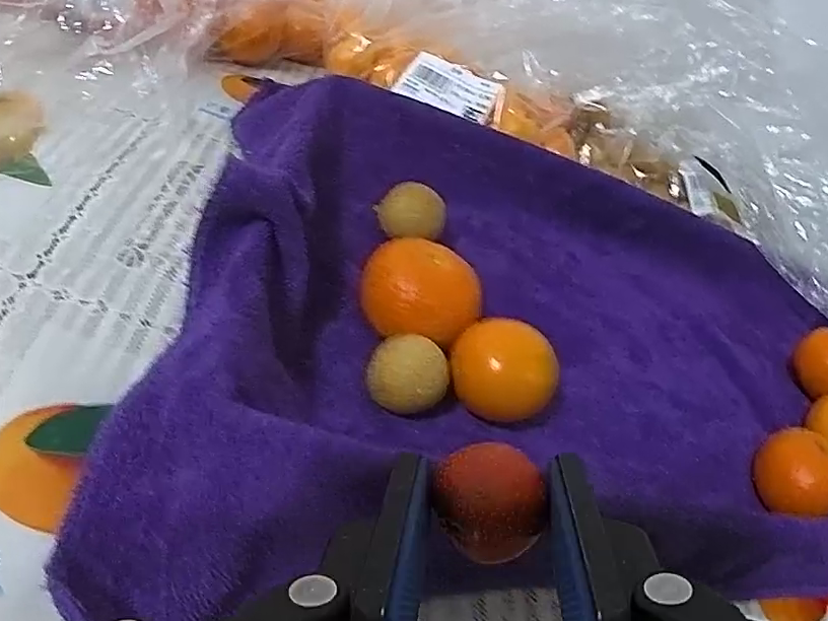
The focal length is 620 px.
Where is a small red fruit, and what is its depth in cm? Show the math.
Position in the image: (489, 497)
Edges: (442, 524), (542, 479)
Apparent span = √((542 - 442)² + (524 - 479)²) = 110 px
Real span ≈ 2.1 cm
Depth = focal length · real span / apparent span = 620 · 2.1 / 110 = 11.8 cm
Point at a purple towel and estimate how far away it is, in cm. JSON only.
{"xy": [639, 320], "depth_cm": 29.4}
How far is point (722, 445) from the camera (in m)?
0.25
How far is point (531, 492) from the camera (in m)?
0.12
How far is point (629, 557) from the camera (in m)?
0.09
